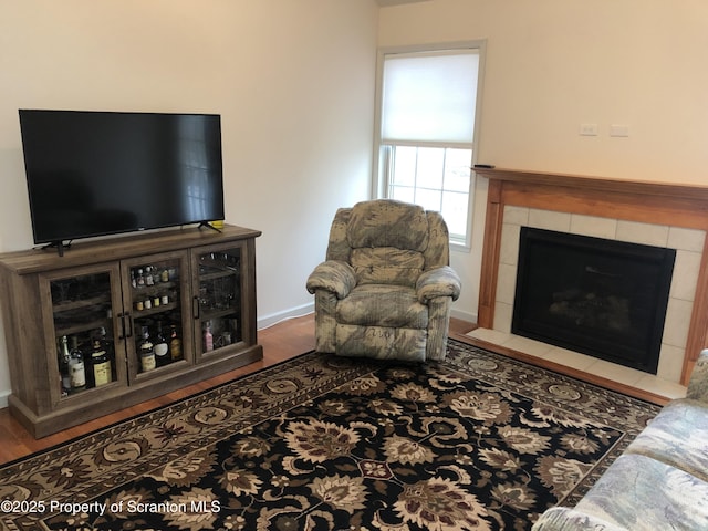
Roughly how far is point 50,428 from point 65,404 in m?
0.13

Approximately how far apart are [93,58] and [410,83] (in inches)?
97.7

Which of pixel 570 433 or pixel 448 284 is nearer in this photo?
pixel 570 433

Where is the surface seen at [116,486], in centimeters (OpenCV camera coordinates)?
(-101, 94, 234)

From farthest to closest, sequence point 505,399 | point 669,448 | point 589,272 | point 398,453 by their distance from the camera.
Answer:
point 589,272 → point 505,399 → point 398,453 → point 669,448

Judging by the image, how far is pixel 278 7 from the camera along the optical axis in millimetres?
3879

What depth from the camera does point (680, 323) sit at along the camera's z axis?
3.44 metres

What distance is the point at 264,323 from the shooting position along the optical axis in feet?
14.0

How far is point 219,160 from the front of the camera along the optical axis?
342cm

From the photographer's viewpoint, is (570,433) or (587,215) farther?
(587,215)

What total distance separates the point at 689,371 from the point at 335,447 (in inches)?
91.4

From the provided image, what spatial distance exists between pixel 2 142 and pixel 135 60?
871mm

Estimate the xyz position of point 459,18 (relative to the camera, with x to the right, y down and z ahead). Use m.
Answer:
(0.80, -1.88, 4.19)

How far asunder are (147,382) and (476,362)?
2065mm

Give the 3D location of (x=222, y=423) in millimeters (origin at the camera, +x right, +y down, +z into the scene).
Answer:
(-680, 818, 2859)

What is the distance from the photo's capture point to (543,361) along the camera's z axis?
12.4 ft

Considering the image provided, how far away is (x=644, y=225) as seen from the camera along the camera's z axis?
11.5 ft

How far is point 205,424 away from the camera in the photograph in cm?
285

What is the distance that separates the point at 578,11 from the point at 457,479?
3.02m

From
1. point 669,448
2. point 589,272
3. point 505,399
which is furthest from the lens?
point 589,272

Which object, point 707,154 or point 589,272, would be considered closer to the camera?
point 707,154

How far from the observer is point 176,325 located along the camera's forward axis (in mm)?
3256

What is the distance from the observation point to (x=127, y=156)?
9.78 ft
